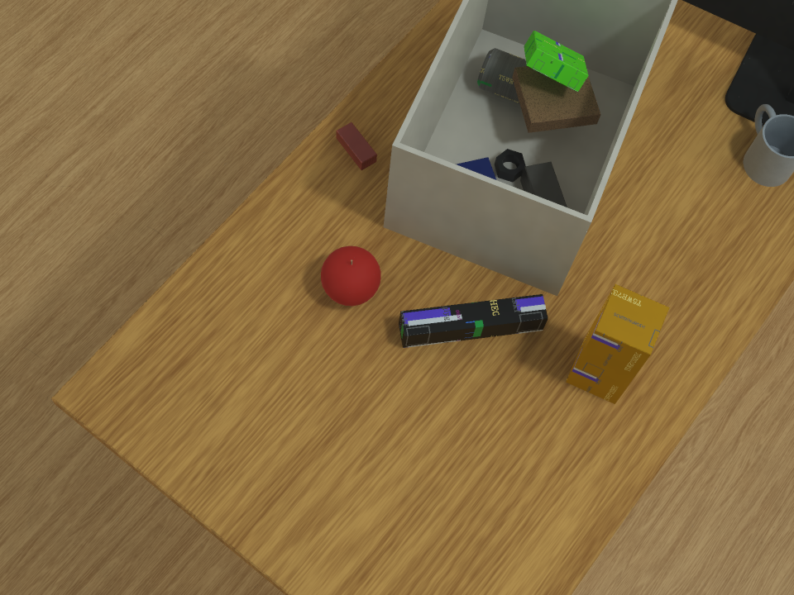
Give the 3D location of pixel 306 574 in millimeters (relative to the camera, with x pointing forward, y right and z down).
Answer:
(1429, -111, 341)

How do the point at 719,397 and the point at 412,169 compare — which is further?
the point at 719,397

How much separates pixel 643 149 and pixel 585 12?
21.6cm

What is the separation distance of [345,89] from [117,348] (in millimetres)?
1289

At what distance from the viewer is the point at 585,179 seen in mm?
1676

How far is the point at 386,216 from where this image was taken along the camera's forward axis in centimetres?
159.6

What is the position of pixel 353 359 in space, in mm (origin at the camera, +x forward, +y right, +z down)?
(1547, -58, 82)

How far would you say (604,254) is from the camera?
1632mm

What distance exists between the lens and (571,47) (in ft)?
5.667

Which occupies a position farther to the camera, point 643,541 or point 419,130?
point 643,541

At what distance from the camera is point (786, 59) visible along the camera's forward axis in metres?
1.775

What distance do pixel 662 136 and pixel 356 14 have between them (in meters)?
1.231

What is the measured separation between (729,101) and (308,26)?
127.3cm

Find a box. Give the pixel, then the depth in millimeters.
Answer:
(555, 61), 1566 millimeters

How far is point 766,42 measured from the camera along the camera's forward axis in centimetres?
178.6

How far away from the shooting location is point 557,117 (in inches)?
63.37

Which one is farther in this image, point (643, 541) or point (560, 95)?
point (643, 541)

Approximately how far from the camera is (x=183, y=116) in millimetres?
2620
